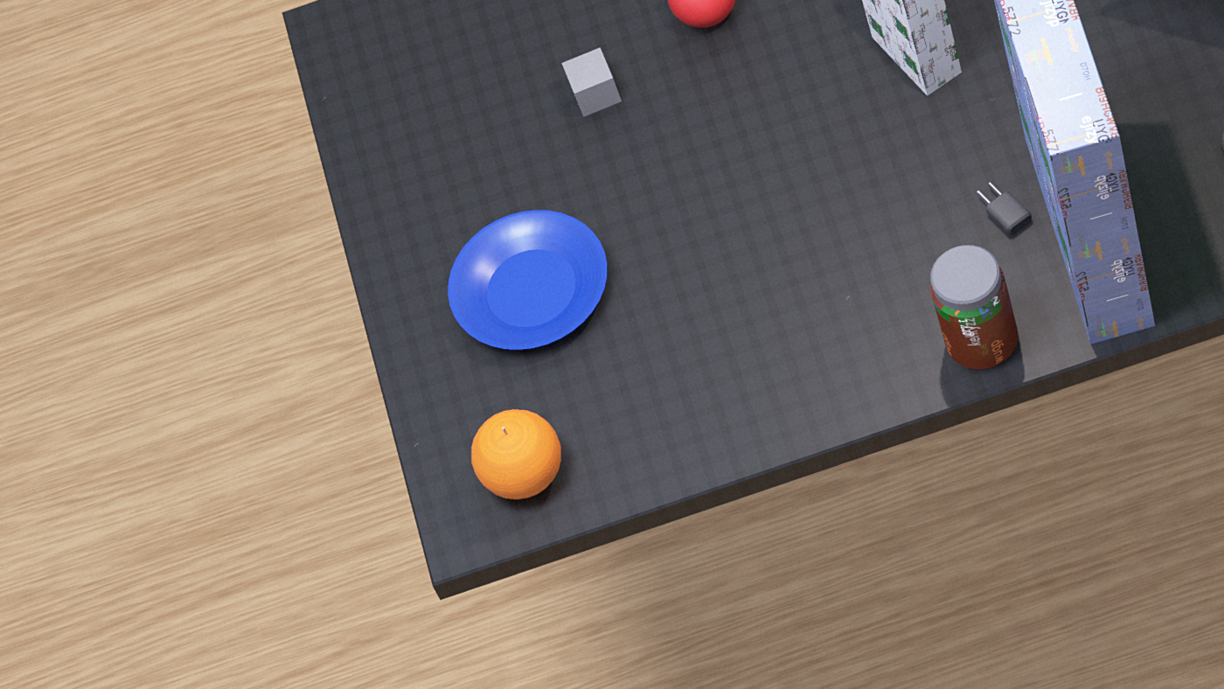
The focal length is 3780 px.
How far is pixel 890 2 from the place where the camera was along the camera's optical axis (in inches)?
129.74

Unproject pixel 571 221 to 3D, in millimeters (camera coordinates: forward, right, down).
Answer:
(3370, -36, -110)

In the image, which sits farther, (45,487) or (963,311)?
(45,487)

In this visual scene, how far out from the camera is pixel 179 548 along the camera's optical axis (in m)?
4.305

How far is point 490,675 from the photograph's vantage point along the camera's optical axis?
4133 millimetres

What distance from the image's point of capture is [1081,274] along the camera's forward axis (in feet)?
10.229

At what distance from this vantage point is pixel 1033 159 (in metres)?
3.277

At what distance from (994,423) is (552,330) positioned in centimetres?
96.6

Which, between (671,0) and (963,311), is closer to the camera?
(963,311)

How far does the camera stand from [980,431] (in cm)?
415.6

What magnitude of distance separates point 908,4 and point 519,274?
42.3 centimetres

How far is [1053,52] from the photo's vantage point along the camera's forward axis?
301.8 cm

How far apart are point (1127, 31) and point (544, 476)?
0.667 meters

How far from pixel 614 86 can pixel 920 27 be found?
0.984 feet

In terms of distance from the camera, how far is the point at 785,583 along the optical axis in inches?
161.88

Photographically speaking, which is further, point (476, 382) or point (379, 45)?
point (379, 45)

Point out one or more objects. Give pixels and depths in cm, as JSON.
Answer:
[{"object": "box", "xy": [1077, 163], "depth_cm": 298.3}, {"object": "plate", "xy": [527, 279], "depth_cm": 336.6}]

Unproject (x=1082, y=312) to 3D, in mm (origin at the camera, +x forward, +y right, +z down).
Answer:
(3184, 397, -27)
